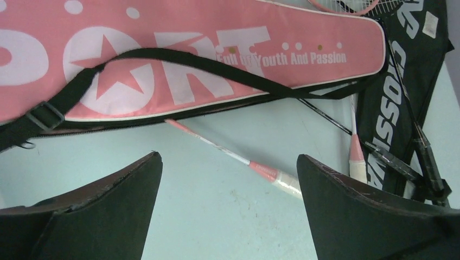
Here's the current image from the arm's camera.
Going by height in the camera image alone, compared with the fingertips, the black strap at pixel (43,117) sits higher.
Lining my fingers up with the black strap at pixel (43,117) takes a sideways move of 19.2 cm to the left.
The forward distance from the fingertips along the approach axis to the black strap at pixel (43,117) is 8.2 cm.
